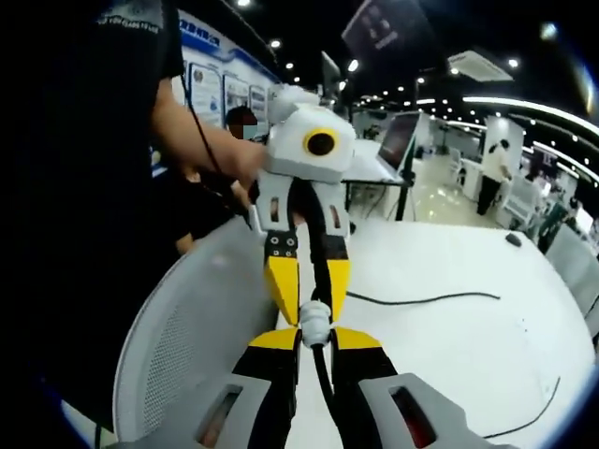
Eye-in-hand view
The spot at (x=217, y=359) and the spot at (x=300, y=151): which is further from the camera? Reply in plain English. Answer: The spot at (x=217, y=359), by depth.
Which of the spot at (x=392, y=265) and the spot at (x=308, y=139) is at the greater distance from the camera? Reply in plain English. Answer: the spot at (x=392, y=265)
What's the camera depth reading for the spot at (x=445, y=111)? Reply in plain English. Answer: 167.0 inches.
What distance is the spot at (x=305, y=296) from the camera at? Reply in plain English. Answer: Maybe 15.1 inches.
Find the depth of the spot at (x=273, y=198). Reply in plain English. Answer: Roughly 6.4 inches.
